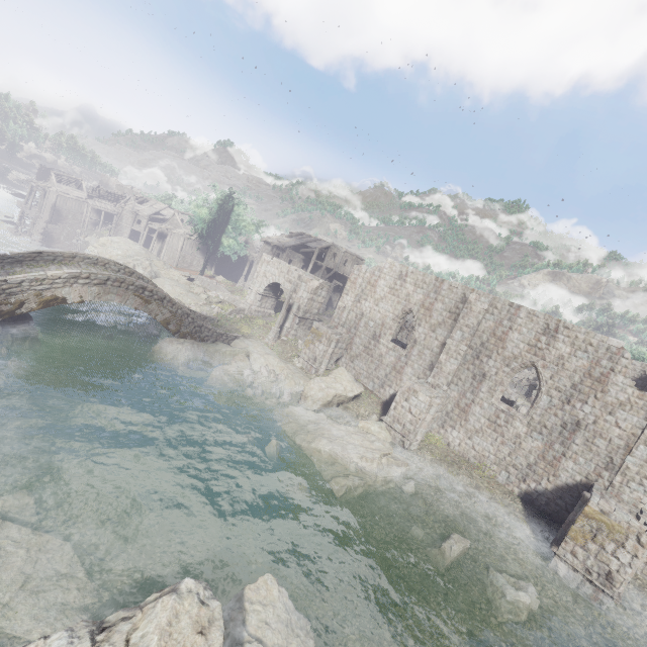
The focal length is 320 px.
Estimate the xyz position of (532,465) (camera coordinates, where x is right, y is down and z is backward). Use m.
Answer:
(11.50, 7.83, -17.83)

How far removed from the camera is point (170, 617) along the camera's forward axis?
5.50 meters

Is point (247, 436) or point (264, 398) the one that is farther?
point (264, 398)

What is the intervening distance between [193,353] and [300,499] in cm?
1291

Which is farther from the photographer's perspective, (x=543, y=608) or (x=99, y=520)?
(x=543, y=608)

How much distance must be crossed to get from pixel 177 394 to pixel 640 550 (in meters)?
21.8

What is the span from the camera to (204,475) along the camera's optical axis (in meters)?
13.6

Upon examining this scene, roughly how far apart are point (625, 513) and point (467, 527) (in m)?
6.48

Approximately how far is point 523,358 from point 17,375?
26.0m

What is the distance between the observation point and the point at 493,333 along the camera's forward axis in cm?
2000

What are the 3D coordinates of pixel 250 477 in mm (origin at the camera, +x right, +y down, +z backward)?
(-3239, 6813, -14297)

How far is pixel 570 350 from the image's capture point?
17516mm

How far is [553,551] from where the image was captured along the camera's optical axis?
14.2 m

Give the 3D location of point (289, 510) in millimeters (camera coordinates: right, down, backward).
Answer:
(-1393, 7671, -13305)

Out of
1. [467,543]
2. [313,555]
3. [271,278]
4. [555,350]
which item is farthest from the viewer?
[271,278]

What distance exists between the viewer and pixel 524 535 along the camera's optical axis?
51.1 feet

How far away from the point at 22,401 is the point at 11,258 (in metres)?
9.31

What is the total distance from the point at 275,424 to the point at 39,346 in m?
13.5

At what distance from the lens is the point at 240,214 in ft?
151

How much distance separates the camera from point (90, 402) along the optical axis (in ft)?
50.0

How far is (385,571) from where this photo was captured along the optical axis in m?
11.9

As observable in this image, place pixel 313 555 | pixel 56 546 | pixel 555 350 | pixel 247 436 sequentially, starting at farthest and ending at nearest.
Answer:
pixel 555 350, pixel 247 436, pixel 313 555, pixel 56 546

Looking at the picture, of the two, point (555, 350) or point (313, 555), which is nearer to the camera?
point (313, 555)
